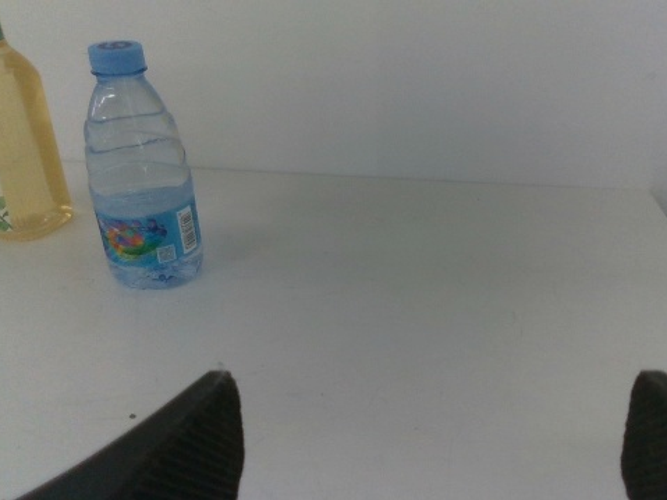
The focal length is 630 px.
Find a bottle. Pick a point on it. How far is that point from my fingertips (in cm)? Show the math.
Where the fingertips would meet: pixel (431, 423), depth ≈ 11.9 cm
Bottle: pixel (139, 172), depth ≈ 40.5 cm
Forward = object depth - fingertip depth = 40.5 - 11.9 = 28.6 cm
Right of the fingertips ≈ -16.9 cm
Down from the fingertips ≈ -8.4 cm
Distance = sqrt(forward^2 + right^2 + down^2) = sqrt(28.6^2 + (-16.9)^2 + (-8.4)^2) = 34.3 cm
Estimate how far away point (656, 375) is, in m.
0.115
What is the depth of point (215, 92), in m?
0.601
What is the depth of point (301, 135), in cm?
61.8
